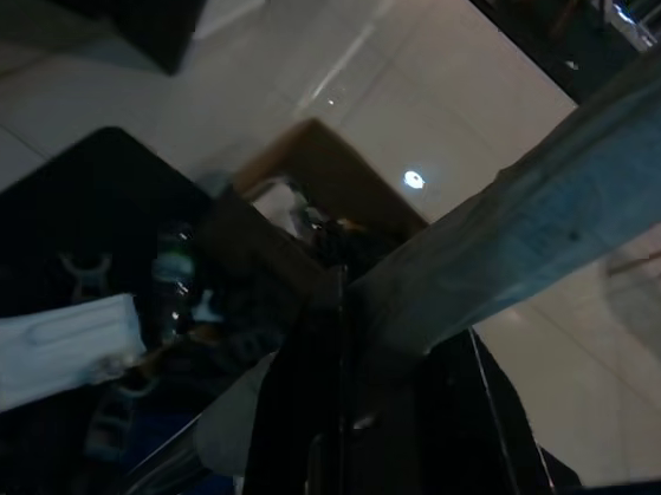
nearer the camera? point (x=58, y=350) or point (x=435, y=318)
Point (x=435, y=318) is nearer the lens.
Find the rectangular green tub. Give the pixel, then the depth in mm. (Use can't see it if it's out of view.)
can't see it
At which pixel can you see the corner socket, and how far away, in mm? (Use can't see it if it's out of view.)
can't see it
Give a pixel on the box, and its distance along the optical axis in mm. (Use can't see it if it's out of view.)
(x=322, y=181), 883 millimetres
